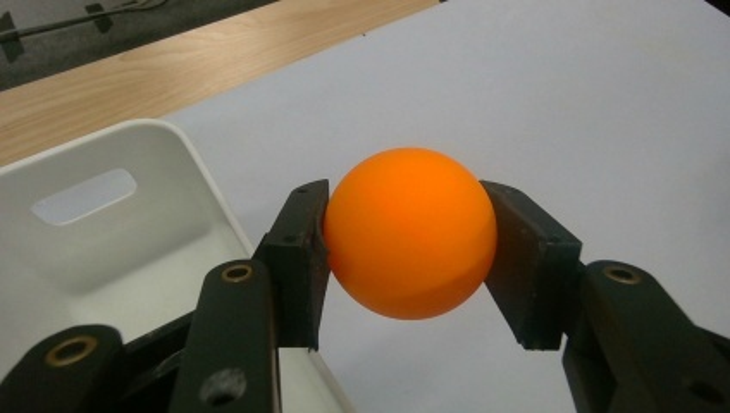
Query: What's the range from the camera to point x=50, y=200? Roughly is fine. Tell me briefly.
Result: It's about 24 centimetres away.
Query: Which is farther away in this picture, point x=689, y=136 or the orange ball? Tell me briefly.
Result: Point x=689, y=136, I'd say.
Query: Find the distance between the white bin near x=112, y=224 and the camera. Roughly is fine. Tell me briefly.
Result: Approximately 19 centimetres.
